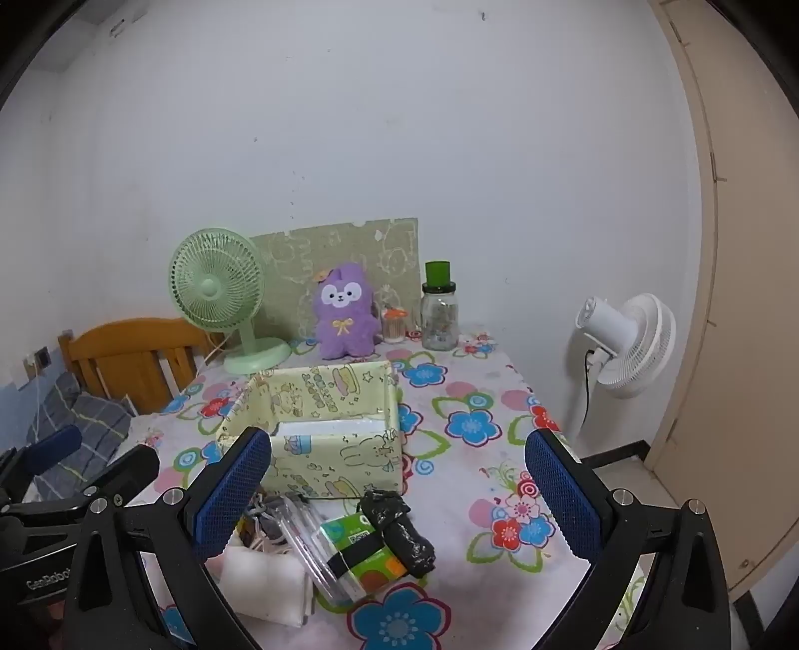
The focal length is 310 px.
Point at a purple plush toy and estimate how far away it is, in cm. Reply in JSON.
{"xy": [348, 328], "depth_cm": 64.1}
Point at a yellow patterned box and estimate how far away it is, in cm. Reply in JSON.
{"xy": [331, 420], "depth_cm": 43.3}
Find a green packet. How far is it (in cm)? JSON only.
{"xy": [381, 567], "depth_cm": 20.4}
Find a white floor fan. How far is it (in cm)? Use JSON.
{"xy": [636, 335], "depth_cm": 58.7}
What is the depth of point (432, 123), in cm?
59.6
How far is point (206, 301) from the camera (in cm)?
50.8
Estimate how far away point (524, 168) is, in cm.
63.9
